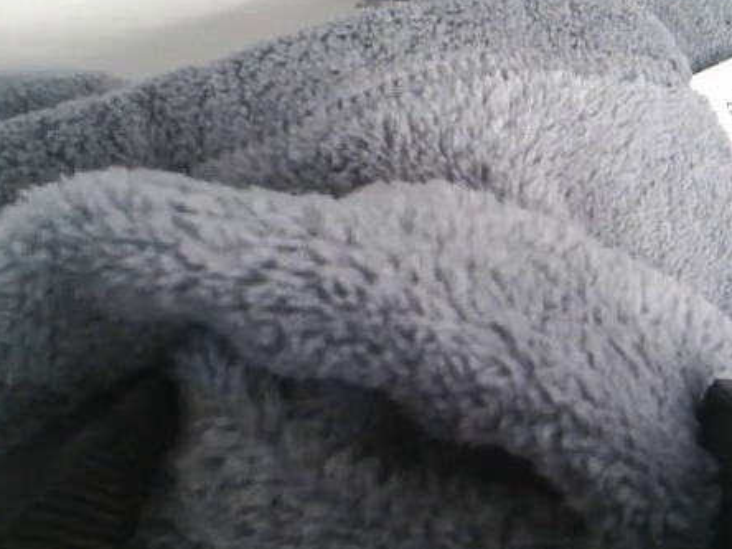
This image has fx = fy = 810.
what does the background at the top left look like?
it's a plain, pale off-white area.
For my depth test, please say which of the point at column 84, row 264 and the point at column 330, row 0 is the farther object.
The point at column 330, row 0.
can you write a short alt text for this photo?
a close-up of rumpled, fluffy grey fabric with dark gripper parts at the lower edges.
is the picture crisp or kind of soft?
kind of soft and a bit grainy
